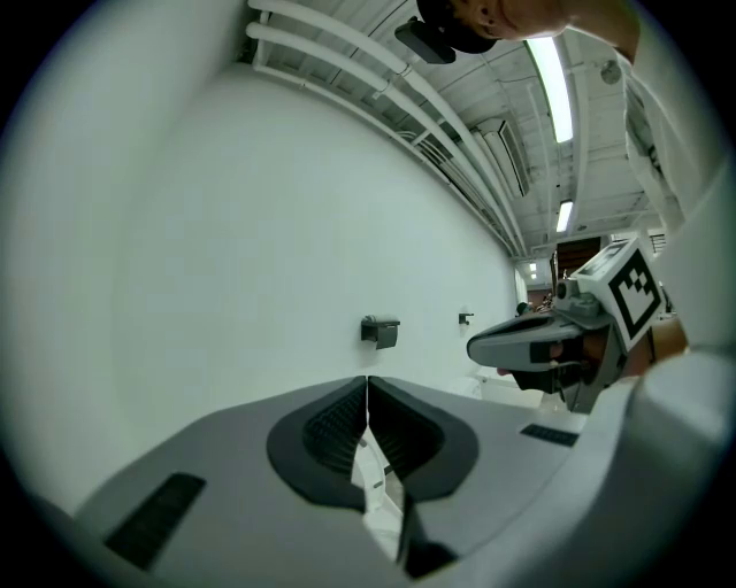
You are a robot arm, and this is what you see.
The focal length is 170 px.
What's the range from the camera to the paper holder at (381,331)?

Around 78 centimetres.

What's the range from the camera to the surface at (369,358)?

Around 86 centimetres.

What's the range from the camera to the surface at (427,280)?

Around 120 centimetres.

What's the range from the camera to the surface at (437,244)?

Around 134 centimetres.

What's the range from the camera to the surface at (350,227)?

Around 85 centimetres.

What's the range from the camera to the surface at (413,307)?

Around 108 centimetres.

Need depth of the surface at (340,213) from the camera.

Around 82 centimetres.

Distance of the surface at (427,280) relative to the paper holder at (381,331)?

Around 61 centimetres.

